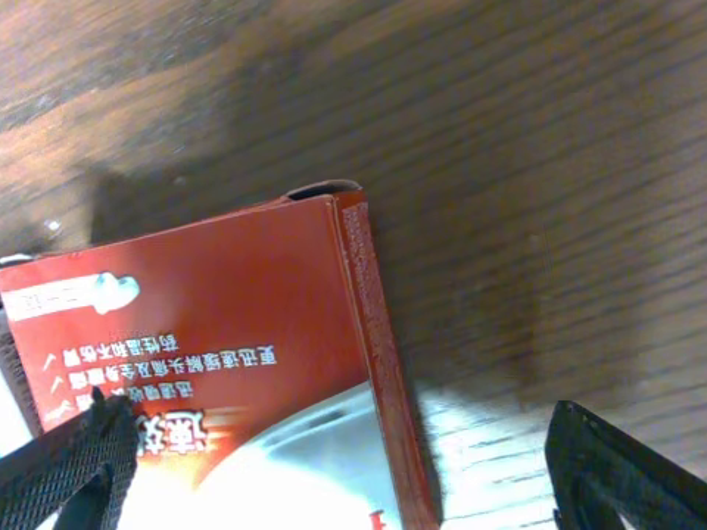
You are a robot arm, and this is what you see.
<question>Quick one: depth of the spot at pixel (573, 280)? I need it in cm. Just the number.</question>
<answer>10.0</answer>
<question>Can you measure the spot at pixel (573, 280) to the spot at pixel (117, 115)? I need it in cm. Just the number.</question>
<answer>10.8</answer>
<question>what is distance of the spot at pixel (33, 80) to the camera
I need it in cm. Just the number.</question>
<answer>11.2</answer>
<question>Range to the spot at pixel (553, 115)? I need it in cm. Just the number.</question>
<answer>9.5</answer>
<question>Kindly provide the distance between the spot at pixel (99, 273) and the spot at pixel (614, 352). I need it in cm. Just the number.</question>
<answer>10.5</answer>
<question>Which of the spot at pixel (99, 273) and the spot at pixel (117, 115) is at the front, depth-wise?</question>
<answer>spot at pixel (99, 273)</answer>
<question>how far away is the spot at pixel (302, 421) from the camera in this shot
I need it in cm. Just the number.</question>
<answer>8.7</answer>
